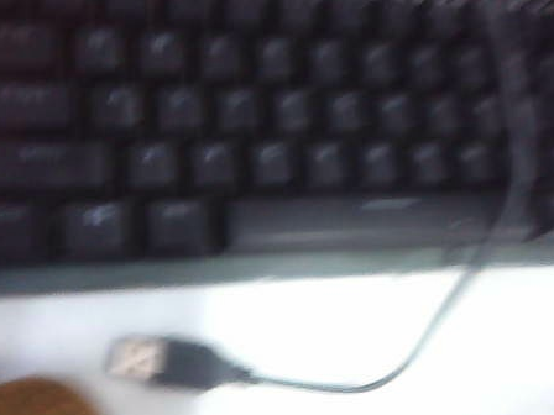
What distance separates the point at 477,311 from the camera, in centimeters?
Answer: 22.9 centimeters, roughly.
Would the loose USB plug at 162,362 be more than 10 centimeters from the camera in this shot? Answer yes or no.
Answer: Yes
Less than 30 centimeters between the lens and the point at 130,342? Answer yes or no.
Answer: Yes
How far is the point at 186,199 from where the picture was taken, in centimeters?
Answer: Depth: 17.4 centimeters.
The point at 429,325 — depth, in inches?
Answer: Around 8.7 inches.
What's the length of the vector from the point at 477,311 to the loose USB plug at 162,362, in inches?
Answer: Around 5.1 inches, point to point.
